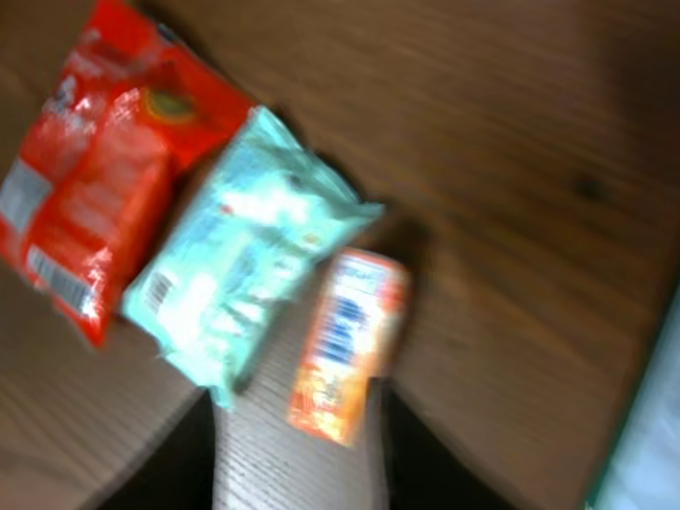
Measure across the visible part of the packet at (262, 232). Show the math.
True size: about 12.7 cm
Endpoints: (165, 356), (319, 160)
Size in pixels = sqrt((319 - 165)^2 + (356 - 160)^2) = 249 px
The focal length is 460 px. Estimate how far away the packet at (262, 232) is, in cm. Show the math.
Distance = focal length * true size / size in pixels = 460 * 12.7 / 249 = 23.5 cm
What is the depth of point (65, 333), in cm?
27.0
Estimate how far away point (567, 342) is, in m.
0.21
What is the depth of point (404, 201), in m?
0.23
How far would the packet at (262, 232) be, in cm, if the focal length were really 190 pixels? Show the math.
Distance = focal length * true size / size in pixels = 190 * 12.7 / 249 = 9.7 cm
